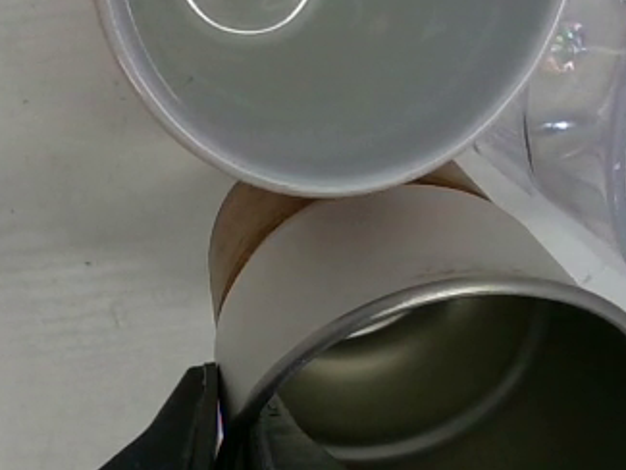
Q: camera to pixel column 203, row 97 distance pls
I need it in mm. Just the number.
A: 113
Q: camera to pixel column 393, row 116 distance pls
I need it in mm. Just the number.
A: 126
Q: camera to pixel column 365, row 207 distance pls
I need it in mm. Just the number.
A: 141
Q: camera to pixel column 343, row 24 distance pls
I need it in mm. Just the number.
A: 173
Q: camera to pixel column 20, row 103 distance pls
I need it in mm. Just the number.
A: 181
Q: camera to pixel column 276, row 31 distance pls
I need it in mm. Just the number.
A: 189
